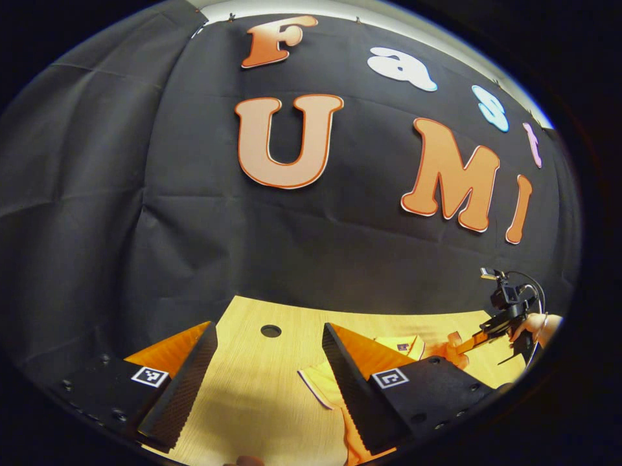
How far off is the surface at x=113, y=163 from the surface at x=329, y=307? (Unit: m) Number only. 0.819
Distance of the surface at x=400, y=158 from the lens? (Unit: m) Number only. 0.507
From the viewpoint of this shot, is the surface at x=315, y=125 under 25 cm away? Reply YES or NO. NO
